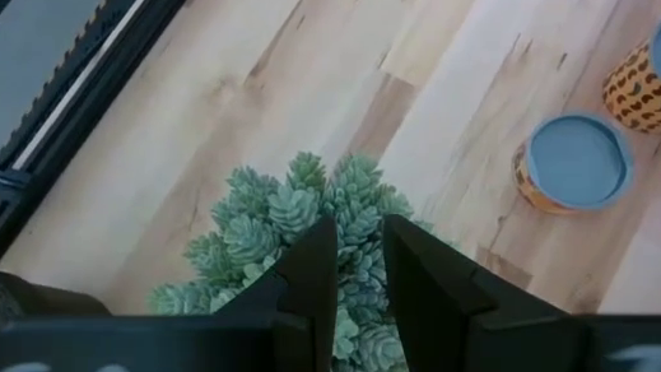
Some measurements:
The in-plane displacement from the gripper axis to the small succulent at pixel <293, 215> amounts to 0.9 inches to the left and 1.1 inches down.
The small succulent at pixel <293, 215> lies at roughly 7.0 inches from the camera.
